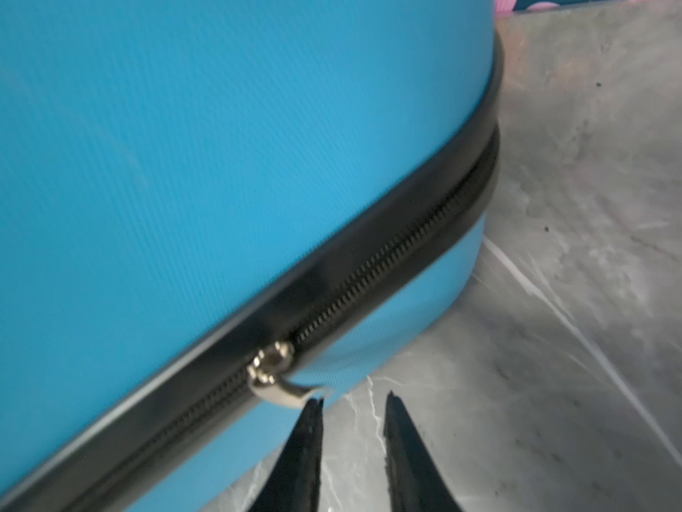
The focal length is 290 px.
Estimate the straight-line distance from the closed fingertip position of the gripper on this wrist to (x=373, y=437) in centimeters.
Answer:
8.1

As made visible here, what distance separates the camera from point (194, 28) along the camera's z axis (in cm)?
4.5

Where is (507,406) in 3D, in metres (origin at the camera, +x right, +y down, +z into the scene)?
(0.082, 0.069, 0.141)

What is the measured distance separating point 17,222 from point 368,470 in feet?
0.55

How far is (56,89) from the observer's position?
44mm

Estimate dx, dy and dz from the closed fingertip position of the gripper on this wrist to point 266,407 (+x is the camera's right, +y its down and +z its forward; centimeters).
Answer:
(-3.1, 0.8, 2.0)

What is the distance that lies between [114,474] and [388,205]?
0.11 m

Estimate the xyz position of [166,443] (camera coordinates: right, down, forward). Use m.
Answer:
(-0.054, 0.054, 0.093)

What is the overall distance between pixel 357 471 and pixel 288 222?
147 mm

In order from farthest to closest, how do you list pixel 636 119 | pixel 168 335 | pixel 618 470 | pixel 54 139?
1. pixel 636 119
2. pixel 618 470
3. pixel 168 335
4. pixel 54 139

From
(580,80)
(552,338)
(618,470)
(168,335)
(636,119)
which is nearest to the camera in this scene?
(168,335)

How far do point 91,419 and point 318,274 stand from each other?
67mm

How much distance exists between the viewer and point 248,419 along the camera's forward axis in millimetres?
115

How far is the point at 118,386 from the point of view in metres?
0.08

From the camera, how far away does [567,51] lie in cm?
21.3

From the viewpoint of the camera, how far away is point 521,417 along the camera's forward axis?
0.14 meters

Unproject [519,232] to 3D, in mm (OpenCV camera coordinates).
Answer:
(110, -14, 173)

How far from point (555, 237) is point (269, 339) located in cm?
16.8

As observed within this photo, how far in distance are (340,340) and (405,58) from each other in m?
0.09

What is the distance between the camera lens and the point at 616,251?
0.15 m

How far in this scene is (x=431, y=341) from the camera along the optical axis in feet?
0.55

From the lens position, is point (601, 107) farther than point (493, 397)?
Yes

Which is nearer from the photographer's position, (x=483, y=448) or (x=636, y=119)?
(x=483, y=448)

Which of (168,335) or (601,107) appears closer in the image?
(168,335)

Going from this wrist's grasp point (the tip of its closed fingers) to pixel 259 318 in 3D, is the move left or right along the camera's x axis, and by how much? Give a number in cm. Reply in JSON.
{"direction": "left", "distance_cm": 2.5}

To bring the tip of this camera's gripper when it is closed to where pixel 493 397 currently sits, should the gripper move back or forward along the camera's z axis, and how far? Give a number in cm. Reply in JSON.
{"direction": "forward", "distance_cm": 4.9}

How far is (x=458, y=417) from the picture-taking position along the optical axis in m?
0.15
